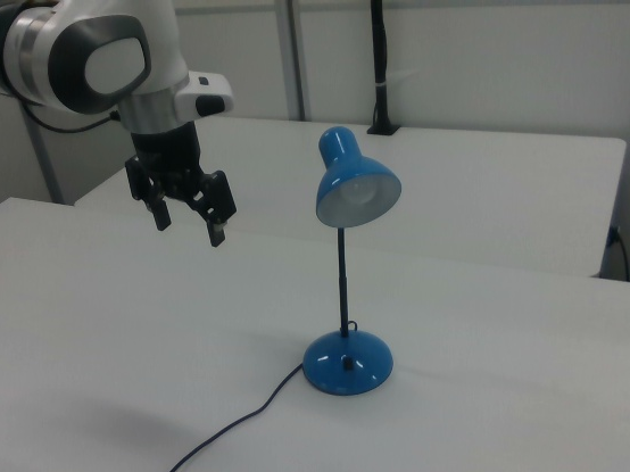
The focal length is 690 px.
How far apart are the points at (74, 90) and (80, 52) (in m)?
0.035
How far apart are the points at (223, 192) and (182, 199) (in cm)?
6.1
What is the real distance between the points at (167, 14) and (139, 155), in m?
0.168
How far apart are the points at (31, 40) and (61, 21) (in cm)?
3.5
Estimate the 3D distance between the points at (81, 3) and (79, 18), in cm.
1.9
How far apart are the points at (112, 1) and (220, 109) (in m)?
0.167
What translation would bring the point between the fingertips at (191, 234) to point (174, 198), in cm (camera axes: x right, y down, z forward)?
-1.5, -4.3, -4.6
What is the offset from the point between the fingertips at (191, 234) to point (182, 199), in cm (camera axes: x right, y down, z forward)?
-0.4, -4.1, -5.3
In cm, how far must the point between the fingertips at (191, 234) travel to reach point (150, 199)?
7.0
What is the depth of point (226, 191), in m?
0.831
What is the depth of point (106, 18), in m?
0.663
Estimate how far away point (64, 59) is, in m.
0.639
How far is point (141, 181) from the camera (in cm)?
89.0
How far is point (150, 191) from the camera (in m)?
0.871
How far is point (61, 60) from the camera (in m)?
0.639
